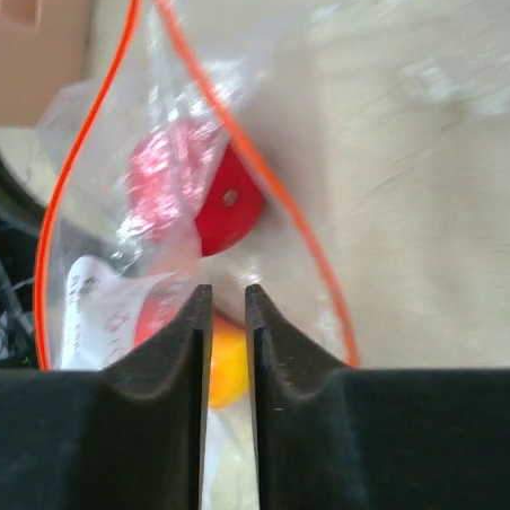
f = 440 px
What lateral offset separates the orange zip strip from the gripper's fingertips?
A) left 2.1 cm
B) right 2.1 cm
A
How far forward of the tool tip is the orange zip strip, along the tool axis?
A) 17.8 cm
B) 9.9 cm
A
